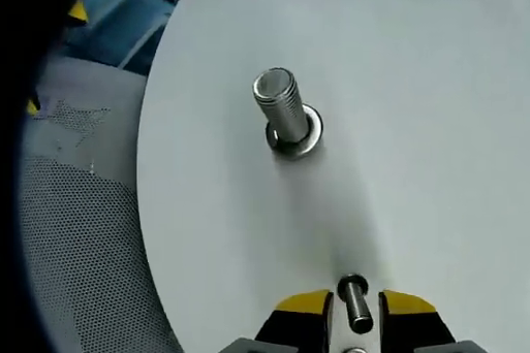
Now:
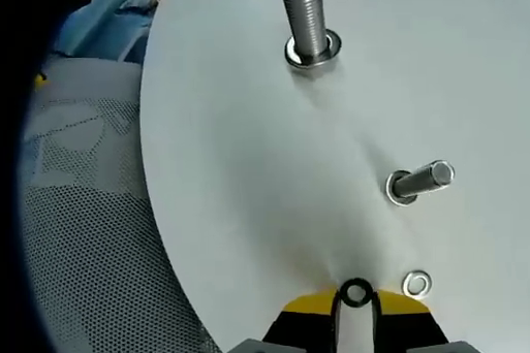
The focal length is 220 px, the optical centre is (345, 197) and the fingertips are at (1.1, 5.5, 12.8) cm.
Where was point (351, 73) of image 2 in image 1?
[336, 146]
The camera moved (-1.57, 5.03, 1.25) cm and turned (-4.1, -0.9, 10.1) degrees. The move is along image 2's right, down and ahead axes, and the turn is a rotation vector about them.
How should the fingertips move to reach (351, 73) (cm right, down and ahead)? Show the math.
Match in image 1: (336, 146)
Lens distortion: too large to triangulate
Depth: about 13.4 cm
Right of the camera: about 0.4 cm
Down from the camera: about -8.5 cm
Offset = (right, down, depth) - fingertips = (0.4, -8.5, 13.4) - (1.1, 5.5, 12.8) = (-0.7, -14.0, 0.6) cm
Between the fingers? no
